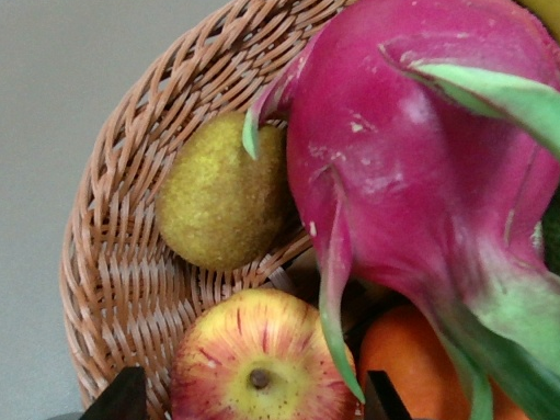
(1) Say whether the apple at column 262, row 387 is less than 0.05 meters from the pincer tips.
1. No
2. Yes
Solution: 2
